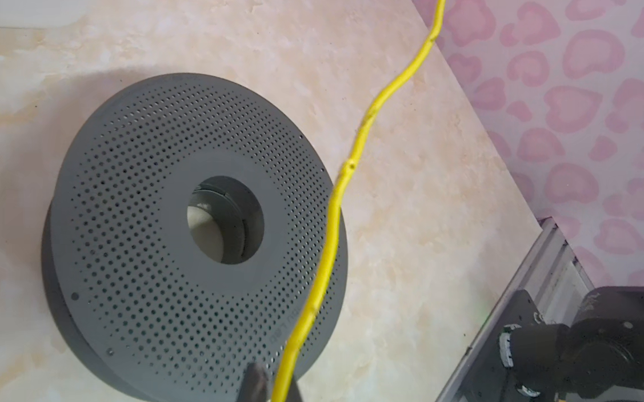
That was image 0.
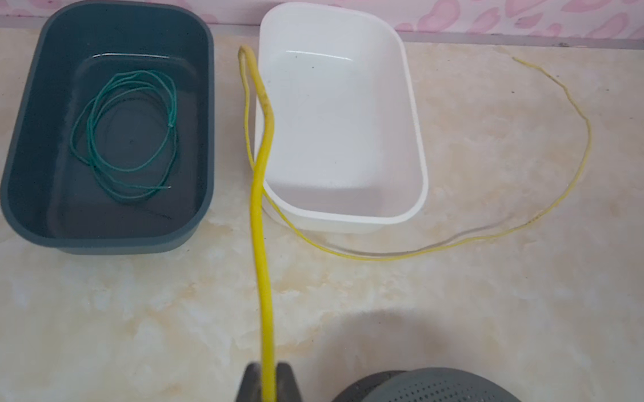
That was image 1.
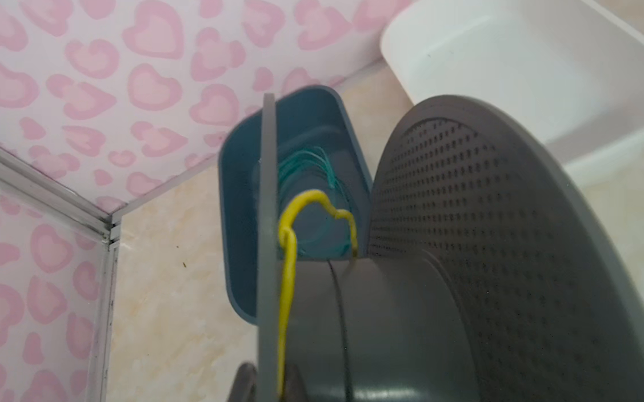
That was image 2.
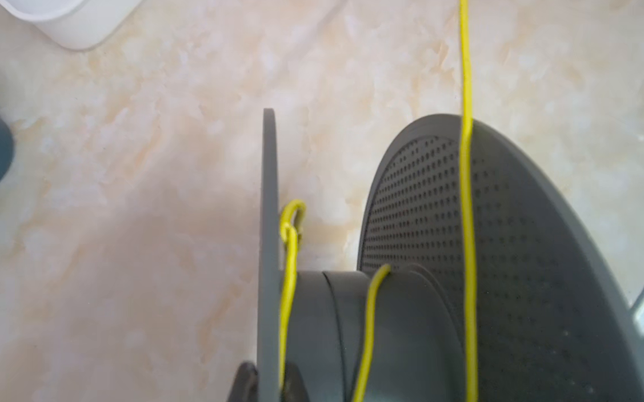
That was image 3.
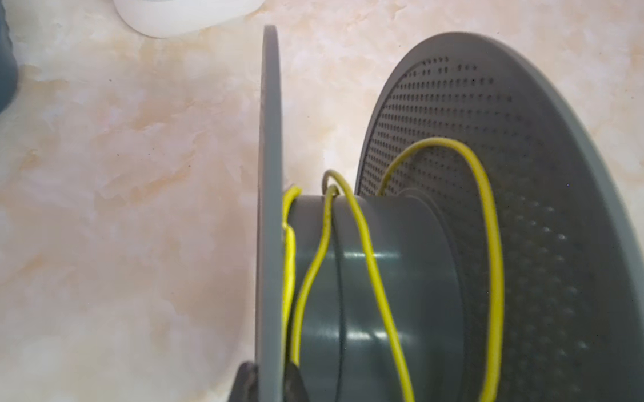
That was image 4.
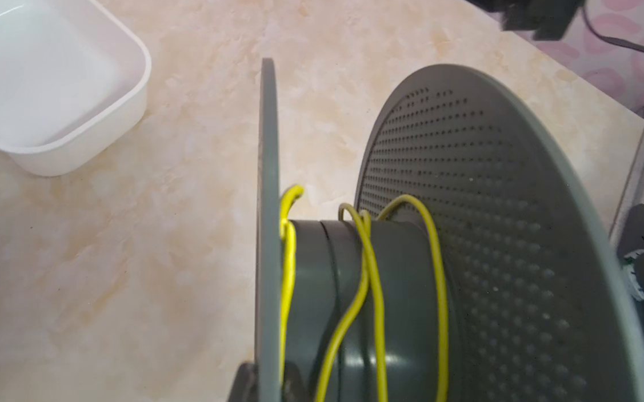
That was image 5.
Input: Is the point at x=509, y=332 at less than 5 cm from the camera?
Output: no
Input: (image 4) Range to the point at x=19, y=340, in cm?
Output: It's about 22.8 cm away.
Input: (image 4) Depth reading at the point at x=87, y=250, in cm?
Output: Somewhere near 25.3 cm.
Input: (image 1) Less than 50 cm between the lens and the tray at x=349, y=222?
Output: yes
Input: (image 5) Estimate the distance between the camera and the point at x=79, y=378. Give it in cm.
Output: The depth is 29.1 cm.
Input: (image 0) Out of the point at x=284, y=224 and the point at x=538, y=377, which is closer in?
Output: The point at x=284, y=224 is closest.
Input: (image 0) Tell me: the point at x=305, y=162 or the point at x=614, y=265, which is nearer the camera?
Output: The point at x=305, y=162 is in front.
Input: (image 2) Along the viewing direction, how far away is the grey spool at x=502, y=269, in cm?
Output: Approximately 10.6 cm.
